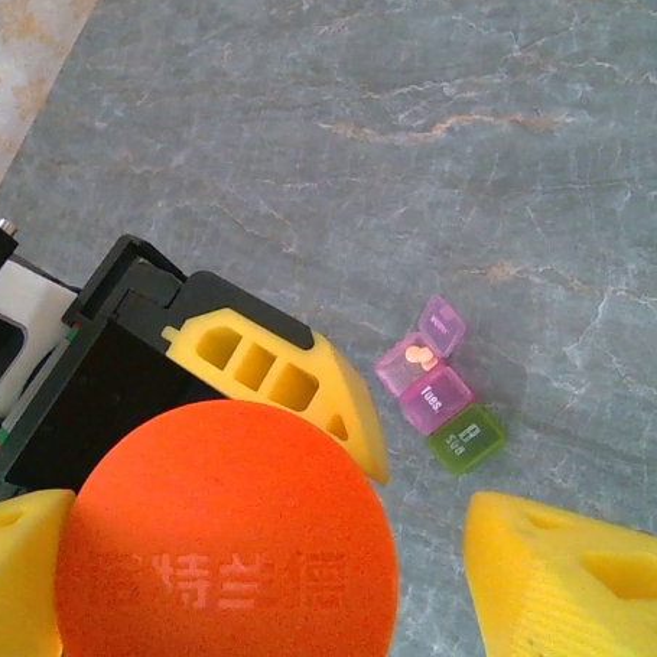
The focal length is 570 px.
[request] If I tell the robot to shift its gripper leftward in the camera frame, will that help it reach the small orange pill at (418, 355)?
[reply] No
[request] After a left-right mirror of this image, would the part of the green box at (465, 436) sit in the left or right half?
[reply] Left
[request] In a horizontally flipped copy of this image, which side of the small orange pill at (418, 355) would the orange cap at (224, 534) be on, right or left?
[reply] Right
